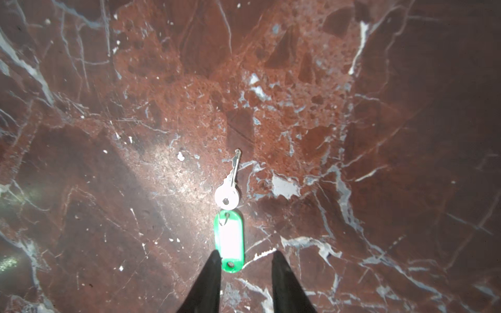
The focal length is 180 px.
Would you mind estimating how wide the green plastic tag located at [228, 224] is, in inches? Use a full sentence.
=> From the image, the width of the green plastic tag located at [228, 224] is estimated at 0.9 in.
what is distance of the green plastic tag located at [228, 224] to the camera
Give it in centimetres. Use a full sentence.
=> Measured from the camera, the green plastic tag located at [228, 224] is 13.1 cm away.
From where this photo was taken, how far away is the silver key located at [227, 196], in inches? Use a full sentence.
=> The range from the camera to the silver key located at [227, 196] is 5.1 in.
